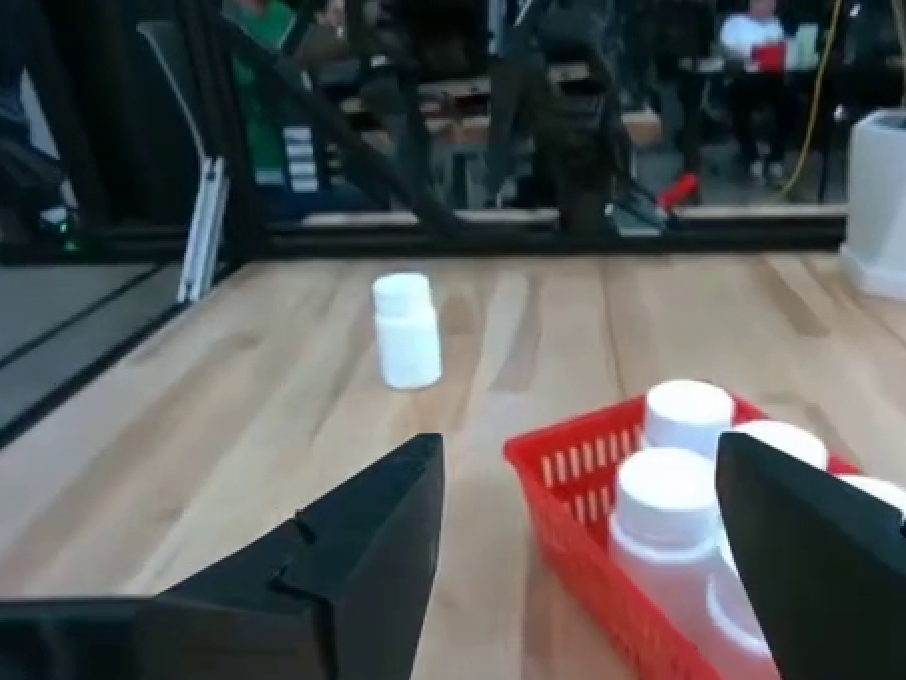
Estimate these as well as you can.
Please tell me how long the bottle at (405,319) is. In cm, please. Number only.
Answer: 7.6
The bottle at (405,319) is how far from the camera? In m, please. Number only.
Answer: 0.417
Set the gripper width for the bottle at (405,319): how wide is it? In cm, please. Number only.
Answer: 3.9
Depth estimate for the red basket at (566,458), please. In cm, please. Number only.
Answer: 29.1
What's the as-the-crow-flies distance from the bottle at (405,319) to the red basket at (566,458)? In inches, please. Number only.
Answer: 6.8
